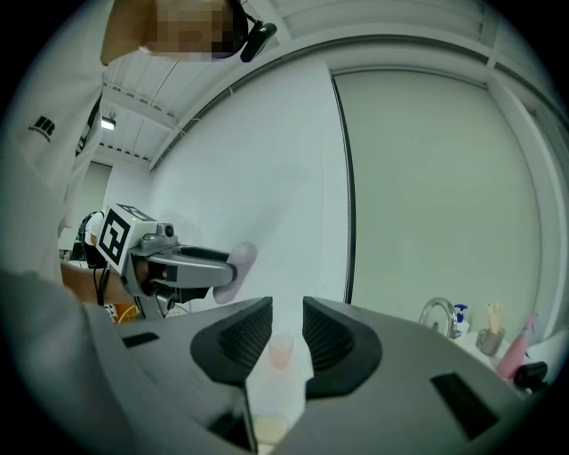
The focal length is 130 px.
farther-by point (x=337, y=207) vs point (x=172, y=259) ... 332 mm
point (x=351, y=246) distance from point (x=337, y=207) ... 148 mm
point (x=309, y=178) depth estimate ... 518 mm
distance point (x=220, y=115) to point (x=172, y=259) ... 1544 mm
